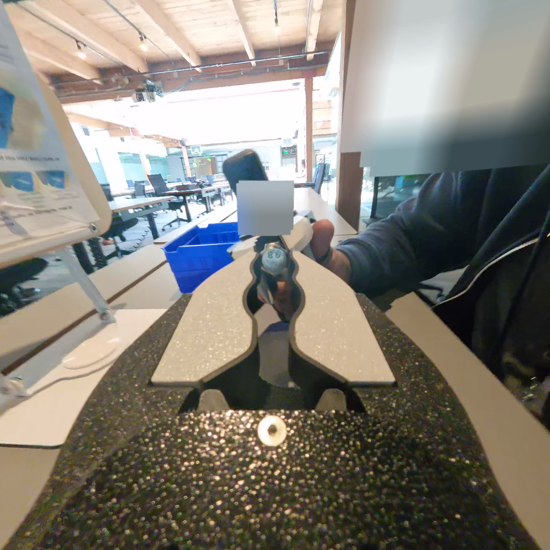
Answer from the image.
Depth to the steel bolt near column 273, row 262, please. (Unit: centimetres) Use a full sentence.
The z-distance from the camera to the steel bolt near column 273, row 262 is 13.4 cm.

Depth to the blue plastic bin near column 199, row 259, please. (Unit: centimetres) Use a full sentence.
The z-distance from the camera to the blue plastic bin near column 199, row 259 is 43.5 cm.

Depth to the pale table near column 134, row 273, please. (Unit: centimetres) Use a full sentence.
The z-distance from the camera to the pale table near column 134, row 273 is 59.8 cm.

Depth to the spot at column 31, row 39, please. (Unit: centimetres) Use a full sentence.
The z-distance from the camera to the spot at column 31, row 39 is 384.0 cm.

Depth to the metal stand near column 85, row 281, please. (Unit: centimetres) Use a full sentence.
The z-distance from the camera to the metal stand near column 85, row 281 is 35.1 cm.

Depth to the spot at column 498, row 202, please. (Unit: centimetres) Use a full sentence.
The z-distance from the camera to the spot at column 498, row 202 is 29.4 cm.

